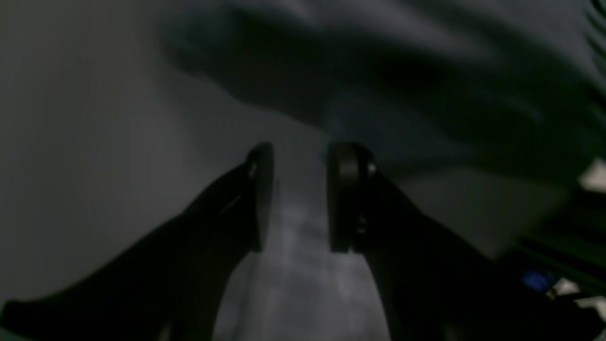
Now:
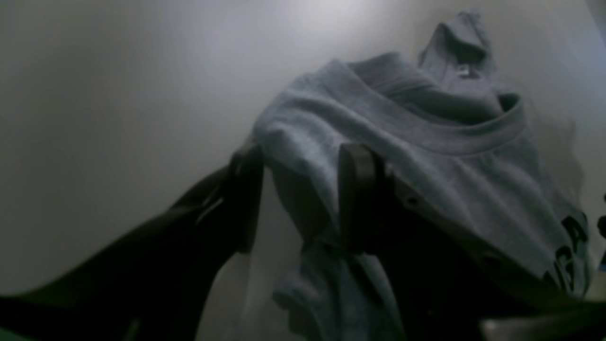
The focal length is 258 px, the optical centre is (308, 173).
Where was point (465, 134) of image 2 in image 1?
out of view
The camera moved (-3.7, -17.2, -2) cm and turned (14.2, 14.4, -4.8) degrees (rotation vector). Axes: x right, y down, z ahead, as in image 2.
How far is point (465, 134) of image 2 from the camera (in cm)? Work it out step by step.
In image 1: out of view, so can't triangulate
Depth by eye ≈ 17.1 cm
